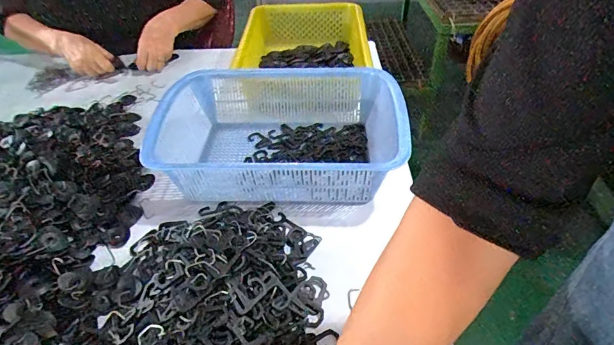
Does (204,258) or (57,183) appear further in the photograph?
(57,183)

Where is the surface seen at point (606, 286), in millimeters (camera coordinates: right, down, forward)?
(330, 126, 438)

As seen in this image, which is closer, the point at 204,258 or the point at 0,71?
the point at 204,258

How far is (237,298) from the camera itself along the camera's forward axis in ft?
1.36

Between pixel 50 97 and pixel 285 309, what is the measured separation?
0.73 metres

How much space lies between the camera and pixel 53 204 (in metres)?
0.53

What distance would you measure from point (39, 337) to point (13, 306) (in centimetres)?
4.7

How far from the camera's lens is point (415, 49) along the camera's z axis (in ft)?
6.47

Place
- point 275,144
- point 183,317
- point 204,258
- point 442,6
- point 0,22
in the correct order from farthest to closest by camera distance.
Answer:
point 442,6 → point 0,22 → point 275,144 → point 204,258 → point 183,317

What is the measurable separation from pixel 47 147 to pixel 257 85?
1.120 feet

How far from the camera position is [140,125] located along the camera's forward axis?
751mm

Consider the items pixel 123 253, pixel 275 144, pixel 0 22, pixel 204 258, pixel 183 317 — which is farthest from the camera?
pixel 0 22

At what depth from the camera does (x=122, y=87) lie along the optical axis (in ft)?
2.75

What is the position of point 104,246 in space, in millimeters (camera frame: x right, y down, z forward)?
(-267, 98, 525)

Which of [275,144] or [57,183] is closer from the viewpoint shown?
[57,183]

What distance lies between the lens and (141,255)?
1.681 feet

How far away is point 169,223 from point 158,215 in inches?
1.08

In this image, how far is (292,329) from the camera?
0.42 metres

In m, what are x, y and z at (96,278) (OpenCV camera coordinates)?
(-0.255, 0.128, 0.482)

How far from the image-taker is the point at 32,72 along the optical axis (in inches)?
35.36

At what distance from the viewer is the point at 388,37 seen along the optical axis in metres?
1.97

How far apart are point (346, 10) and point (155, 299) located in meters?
0.83

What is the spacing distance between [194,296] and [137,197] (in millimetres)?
239
